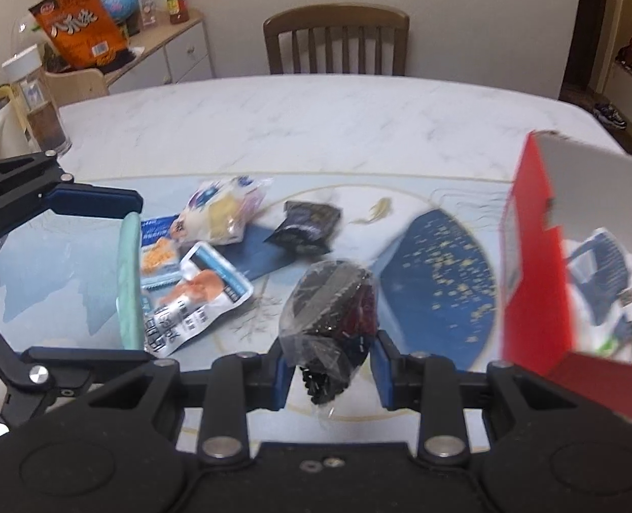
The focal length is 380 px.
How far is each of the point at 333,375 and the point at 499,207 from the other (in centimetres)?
31.6

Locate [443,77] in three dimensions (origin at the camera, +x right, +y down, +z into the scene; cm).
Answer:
(43.5, -62.3, 115.3)

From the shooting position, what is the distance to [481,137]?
0.460m

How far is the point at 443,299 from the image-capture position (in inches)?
11.63

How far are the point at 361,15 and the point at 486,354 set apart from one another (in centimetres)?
109.2

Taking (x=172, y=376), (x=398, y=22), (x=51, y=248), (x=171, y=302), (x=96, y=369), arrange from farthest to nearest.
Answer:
(x=398, y=22), (x=51, y=248), (x=171, y=302), (x=96, y=369), (x=172, y=376)

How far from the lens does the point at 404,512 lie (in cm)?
4.1

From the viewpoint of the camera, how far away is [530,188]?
25.1cm

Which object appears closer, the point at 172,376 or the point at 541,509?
the point at 541,509

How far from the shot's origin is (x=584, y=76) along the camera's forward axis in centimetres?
225.9

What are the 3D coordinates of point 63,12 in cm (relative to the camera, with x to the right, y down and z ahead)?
(-55.5, -51.9, 54.6)

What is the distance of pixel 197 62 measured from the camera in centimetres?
110.0

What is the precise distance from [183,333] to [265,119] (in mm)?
351

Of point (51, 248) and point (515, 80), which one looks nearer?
point (51, 248)

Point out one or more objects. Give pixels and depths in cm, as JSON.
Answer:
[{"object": "dark wrapped packet", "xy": [331, 309], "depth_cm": 13.0}, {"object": "snack packets", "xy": [202, 259], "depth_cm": 31.1}]

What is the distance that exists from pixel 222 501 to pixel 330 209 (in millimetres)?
316

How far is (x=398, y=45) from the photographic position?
104.3 cm

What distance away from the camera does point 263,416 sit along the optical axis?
24.1 cm
